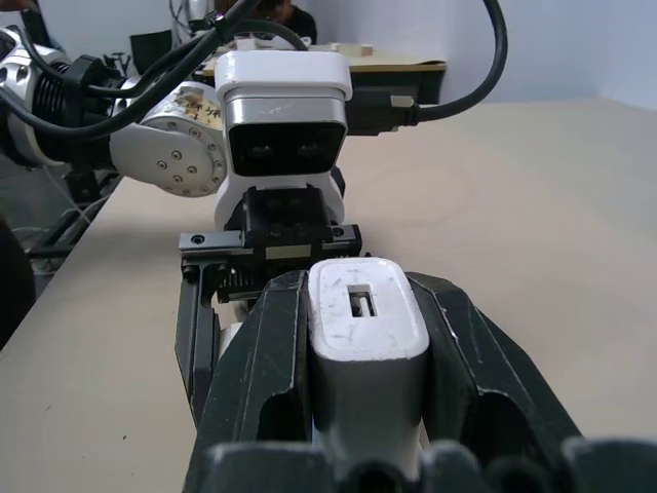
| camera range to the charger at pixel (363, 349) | 0.07 meters |
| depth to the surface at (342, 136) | 0.16 meters |
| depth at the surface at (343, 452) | 0.08 meters |
